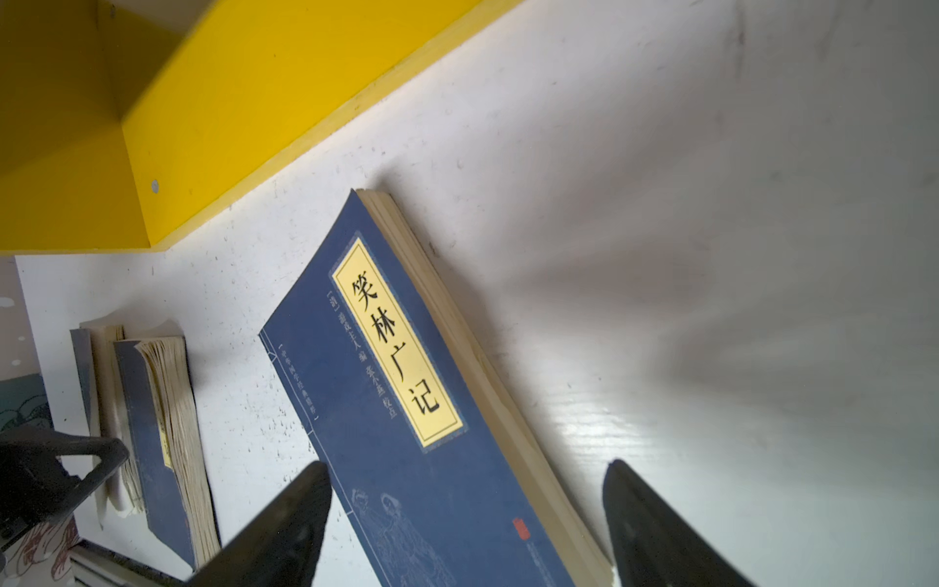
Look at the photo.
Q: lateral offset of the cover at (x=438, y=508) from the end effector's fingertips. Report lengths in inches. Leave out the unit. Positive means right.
-0.5
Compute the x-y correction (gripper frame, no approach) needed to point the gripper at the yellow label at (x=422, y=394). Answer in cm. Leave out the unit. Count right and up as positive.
(-1.9, -2.0)
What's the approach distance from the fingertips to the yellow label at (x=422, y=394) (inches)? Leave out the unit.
2.0
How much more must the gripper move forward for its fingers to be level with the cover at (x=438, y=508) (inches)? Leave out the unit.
1.3
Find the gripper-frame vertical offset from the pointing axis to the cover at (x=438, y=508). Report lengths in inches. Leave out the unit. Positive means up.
-2.7
